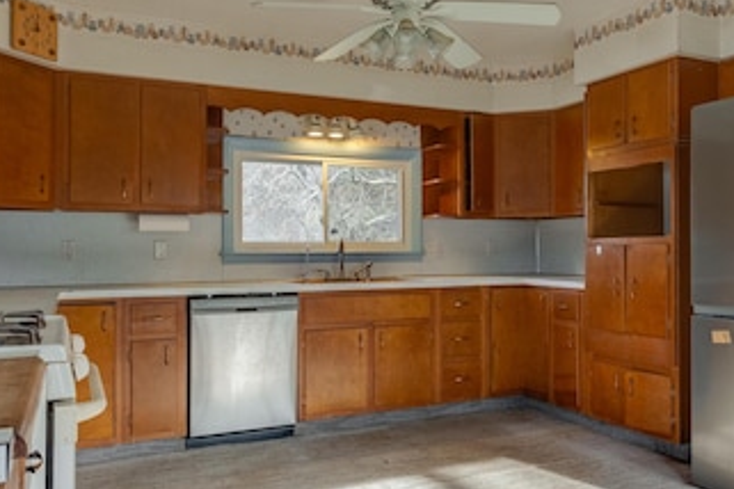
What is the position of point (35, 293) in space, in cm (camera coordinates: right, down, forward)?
(-158, 24, 346)

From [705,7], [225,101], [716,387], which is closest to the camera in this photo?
[716,387]

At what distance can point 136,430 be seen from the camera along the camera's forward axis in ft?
12.6

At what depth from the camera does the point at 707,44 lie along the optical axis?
12.0 feet

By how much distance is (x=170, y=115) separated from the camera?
169 inches

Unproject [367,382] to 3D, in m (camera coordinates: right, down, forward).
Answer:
(0.01, 0.88, 4.42)

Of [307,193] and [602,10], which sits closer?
[602,10]

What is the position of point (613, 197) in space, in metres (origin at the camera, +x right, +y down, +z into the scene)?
(1.48, -0.27, 4.12)

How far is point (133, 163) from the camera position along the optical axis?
420 cm

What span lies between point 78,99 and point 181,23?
756 millimetres

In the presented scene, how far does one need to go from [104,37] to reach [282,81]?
106 cm

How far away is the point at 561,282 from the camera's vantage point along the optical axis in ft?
14.8

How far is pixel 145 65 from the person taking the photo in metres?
4.25

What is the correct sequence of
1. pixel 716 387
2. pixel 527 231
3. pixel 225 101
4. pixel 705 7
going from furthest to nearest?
pixel 527 231
pixel 225 101
pixel 705 7
pixel 716 387

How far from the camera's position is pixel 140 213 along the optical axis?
4.37 m

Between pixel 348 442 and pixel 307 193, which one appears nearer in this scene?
pixel 348 442

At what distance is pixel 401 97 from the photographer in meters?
4.95

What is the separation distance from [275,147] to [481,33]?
1.53 meters

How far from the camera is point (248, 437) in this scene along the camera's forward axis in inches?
161

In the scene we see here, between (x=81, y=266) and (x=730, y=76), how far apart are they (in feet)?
12.5

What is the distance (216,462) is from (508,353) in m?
2.16

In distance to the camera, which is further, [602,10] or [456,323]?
[456,323]

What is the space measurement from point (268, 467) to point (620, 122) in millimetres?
2697
